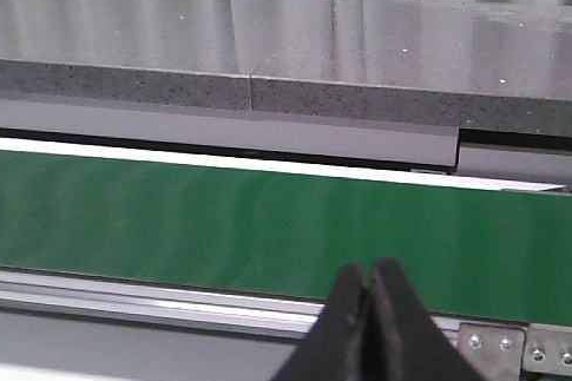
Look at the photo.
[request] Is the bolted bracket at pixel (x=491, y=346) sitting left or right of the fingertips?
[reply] Right, I think.
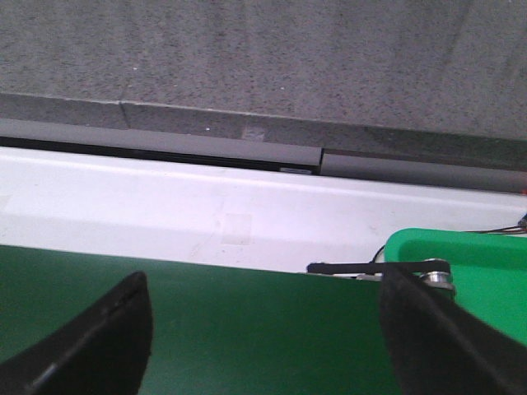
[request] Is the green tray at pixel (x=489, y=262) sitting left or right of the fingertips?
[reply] Right, I think.
